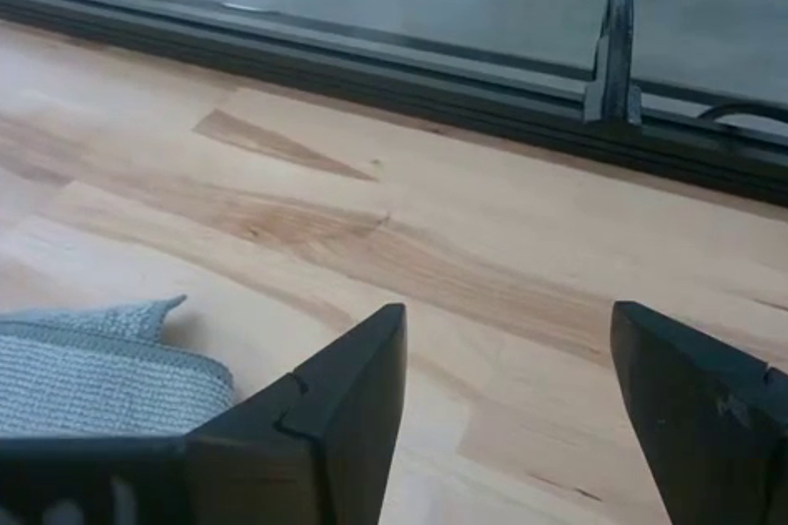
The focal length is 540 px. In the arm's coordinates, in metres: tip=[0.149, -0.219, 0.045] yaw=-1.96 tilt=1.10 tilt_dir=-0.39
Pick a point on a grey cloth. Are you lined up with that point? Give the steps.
Grey cloth: pixel (32, 372)
Going straight down, the gripper lands at: (495, 444)
Error right in the image ≈ -0.138 m
Error up in the image ≈ 0.017 m
Image right, in the arm's axes = (cos(yaw), sin(yaw)) = (cos(-1.96), sin(-1.96)) = (-0.379, -0.925)
Image up, in the arm's axes = (-sin(yaw), cos(yaw)) = (0.925, -0.379)
Move = error right × image right + error up × image up = -0.138 × (-0.379, -0.925) + 0.017 × (0.925, -0.379) = (0.068, 0.121) m
Goal = tip + move = (0.149, -0.219) + (0.068, 0.121) = (0.217, -0.098) m
Distance to move = √(0.068² + 0.121²) = 0.139 m
Lined up (within 0.02 m)? 0.139 ≥ 0.02, so no
